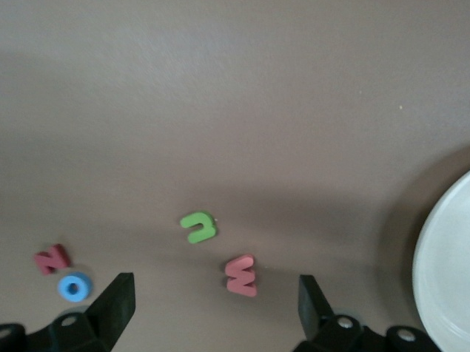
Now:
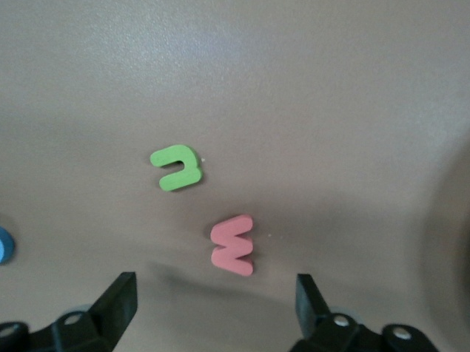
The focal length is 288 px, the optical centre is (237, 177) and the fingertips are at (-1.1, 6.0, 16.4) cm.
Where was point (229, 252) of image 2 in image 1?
[238, 281]
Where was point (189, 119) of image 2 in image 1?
[205, 192]
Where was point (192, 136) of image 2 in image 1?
[207, 204]
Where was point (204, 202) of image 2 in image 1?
[219, 248]
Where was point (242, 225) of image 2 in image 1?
[246, 262]
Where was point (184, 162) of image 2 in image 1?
[203, 223]
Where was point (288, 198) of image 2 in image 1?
[277, 240]
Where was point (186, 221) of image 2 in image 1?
[207, 262]
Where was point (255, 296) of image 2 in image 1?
[260, 310]
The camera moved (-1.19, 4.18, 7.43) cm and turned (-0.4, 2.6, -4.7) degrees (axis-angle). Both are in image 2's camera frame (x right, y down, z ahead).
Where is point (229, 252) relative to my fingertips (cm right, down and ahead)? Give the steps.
Match in image 1: (238, 281)
Lens distortion: small
With the camera's turn undone = (238, 281) rotated by (0.4, -2.6, 4.7) degrees = (217, 278)
Parallax in y = 278 - 252 = 26 px
Pixels from centre = 278 - 177 = 101 px
Depth = (focal length * move down - pixels from centre * move ahead) / parallax = (288 * 4.18 - 101 * 7.43) / 26 = (1203.84 - 750.43) / 26 = 453.41 / 26 = 17.4 cm
Right of the camera = (x - centre x) * depth / focal length = (229 - 237) * 17.4 / 288 = -0.5 cm
Down from the camera = (y - centre y) * depth / focal length = (252 - 177) * 17.4 / 288 = 4.5 cm
From the fingertips = (right, down, depth) - fingertips = (-0.5, 4.5, 17.4) - (-1.1, 6.0, 16.4) = (0.6, -1.5, 1.0) cm
Is that point where the fingertips would close? maybe
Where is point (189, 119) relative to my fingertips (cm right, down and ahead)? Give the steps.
Match in image 1: (205, 192)
Lens distortion: small
With the camera's turn undone = (205, 192) rotated by (0.4, -2.6, 4.7) degrees = (191, 187)
Parallax in y = 187 - 119 = 68 px
Pixels from centre = 187 - 177 = 10 px
Depth = (focal length * move down - pixels from centre * move ahead) / parallax = (288 * 4.18 - 10 * 7.43) / 68 = (1203.84 - 74.3) / 68 = 1129.54 / 68 = 16.6 cm
Right of the camera = (x - centre x) * depth / focal length = (189 - 237) * 16.6 / 288 = -2.8 cm
Down from the camera = (y - centre y) * depth / focal length = (119 - 177) * 16.6 / 288 = -3.3 cm
From the fingertips = (right, down, depth) - fingertips = (-2.8, -3.3, 16.6) - (-1.1, 6.0, 16.4) = (-1.7, -9.3, 0.2) cm
Is that point where the fingertips would close? no
